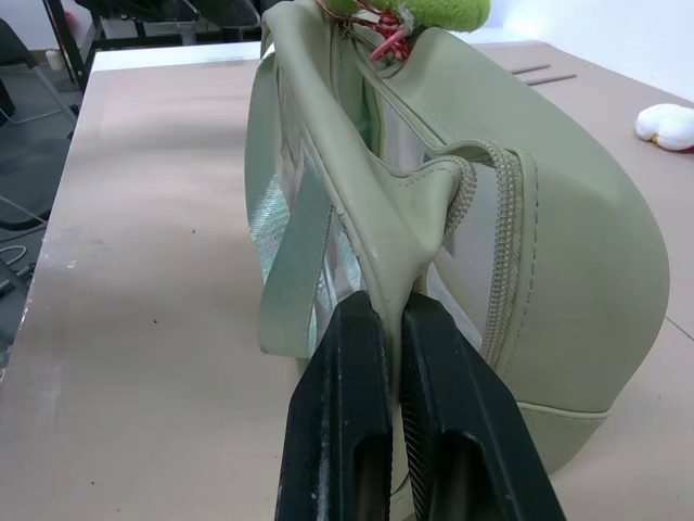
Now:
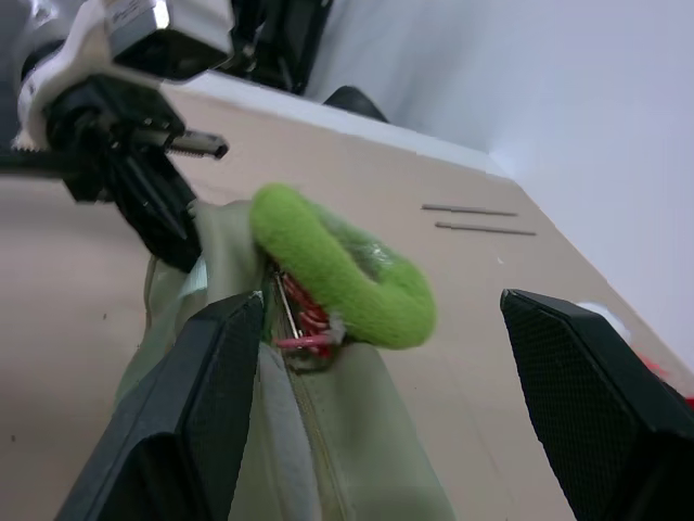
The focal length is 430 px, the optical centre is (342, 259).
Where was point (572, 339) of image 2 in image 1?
on the gripper
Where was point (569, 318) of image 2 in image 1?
on the gripper
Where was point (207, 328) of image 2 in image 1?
on the gripper
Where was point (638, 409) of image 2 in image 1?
on the gripper
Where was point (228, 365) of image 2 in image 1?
on the gripper
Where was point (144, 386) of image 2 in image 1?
on the gripper
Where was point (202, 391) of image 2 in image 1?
on the gripper
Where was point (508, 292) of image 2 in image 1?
on the gripper
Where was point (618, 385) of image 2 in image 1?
on the gripper
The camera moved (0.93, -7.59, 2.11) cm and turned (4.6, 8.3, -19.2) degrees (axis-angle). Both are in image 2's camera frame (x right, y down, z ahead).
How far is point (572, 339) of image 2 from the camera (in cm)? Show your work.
Same point in image 1: it moves with the camera, so can't triangulate
Depth ≈ 7.3 cm
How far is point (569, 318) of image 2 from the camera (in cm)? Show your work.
Same point in image 1: it moves with the camera, so can't triangulate
Depth ≈ 7.7 cm
